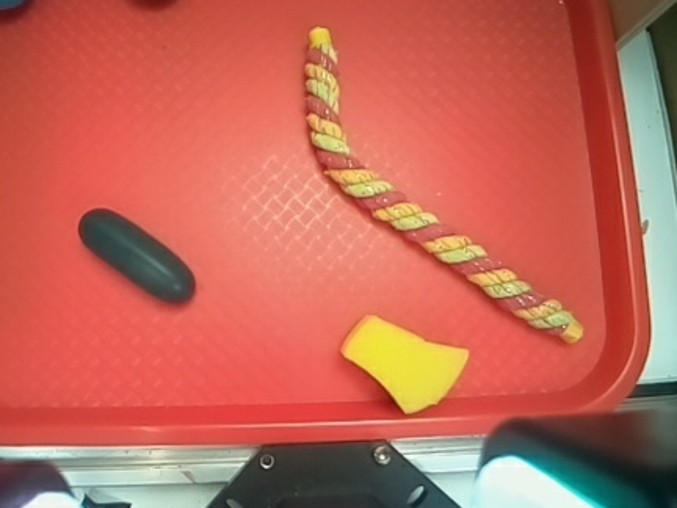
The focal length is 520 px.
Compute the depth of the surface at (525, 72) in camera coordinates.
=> 0.320 m.
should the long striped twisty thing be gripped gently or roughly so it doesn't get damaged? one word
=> gently
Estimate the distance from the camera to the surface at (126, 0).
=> 0.301 m.
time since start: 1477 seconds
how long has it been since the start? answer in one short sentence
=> it's been 1477 seconds since the start.
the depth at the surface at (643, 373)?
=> Estimated at 0.306 m.
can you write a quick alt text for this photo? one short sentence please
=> a twisted multicolored stick, a dark rounded oblong object and a yellow flared piece lie on a red tray.
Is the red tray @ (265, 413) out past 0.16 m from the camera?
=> Yes.
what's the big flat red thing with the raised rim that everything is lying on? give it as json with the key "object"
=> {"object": "tray"}
